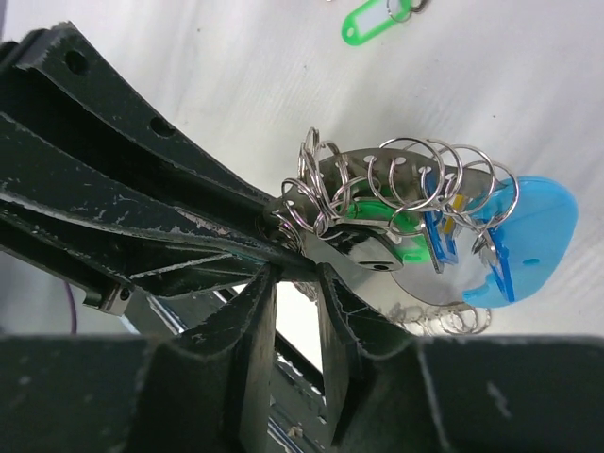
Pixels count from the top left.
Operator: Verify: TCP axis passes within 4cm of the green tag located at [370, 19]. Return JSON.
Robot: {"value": false}
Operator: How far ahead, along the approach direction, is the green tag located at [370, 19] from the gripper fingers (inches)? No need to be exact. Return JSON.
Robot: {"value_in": 7}
